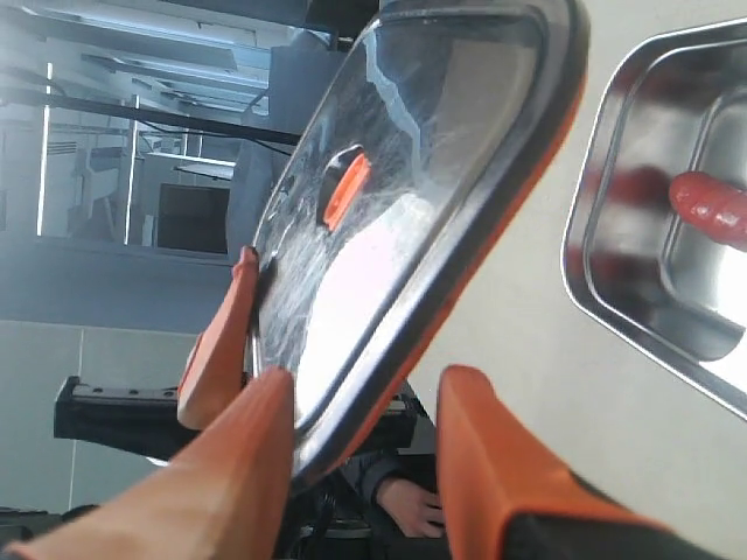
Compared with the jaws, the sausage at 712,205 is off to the right.
